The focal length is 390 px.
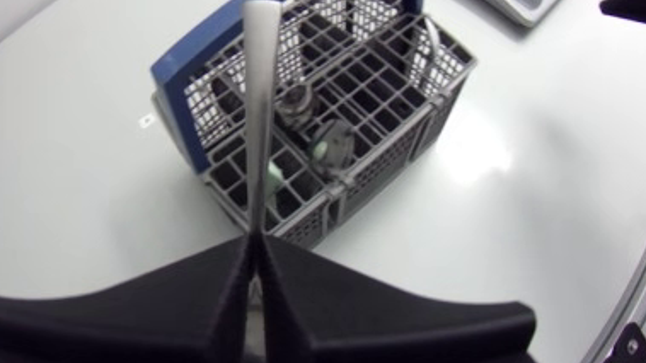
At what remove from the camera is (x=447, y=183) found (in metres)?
0.369

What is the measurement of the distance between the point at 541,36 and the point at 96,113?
0.596 m

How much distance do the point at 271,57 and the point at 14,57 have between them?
0.611 metres

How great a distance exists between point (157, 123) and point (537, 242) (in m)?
0.423

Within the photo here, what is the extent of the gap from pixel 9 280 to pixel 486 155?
21.17 inches

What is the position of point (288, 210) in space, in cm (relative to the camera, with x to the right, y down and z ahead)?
(-2.2, 1.9, 24.8)

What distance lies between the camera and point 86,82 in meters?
0.422

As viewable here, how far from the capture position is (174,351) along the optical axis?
0.036 m

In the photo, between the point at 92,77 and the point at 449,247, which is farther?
the point at 92,77

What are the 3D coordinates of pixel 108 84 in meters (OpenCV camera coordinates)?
(-0.267, -0.120, 0.420)

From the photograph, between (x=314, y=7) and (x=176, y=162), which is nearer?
(x=314, y=7)

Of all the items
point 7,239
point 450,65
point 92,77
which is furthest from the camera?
point 92,77

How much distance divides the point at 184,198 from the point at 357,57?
21.3 cm

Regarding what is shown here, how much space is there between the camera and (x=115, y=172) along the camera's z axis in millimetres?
372

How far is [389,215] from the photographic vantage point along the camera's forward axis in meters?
0.357

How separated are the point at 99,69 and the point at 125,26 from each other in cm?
8.1

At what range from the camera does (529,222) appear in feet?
1.155

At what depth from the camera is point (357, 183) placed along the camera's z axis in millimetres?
284

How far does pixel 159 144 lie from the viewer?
38.6cm

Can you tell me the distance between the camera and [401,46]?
0.295 meters

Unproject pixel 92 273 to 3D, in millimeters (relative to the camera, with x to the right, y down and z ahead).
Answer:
(-224, 98, 328)

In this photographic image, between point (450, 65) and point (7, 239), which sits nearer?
point (450, 65)

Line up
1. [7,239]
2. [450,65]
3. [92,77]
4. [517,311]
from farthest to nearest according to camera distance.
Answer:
[92,77], [7,239], [450,65], [517,311]
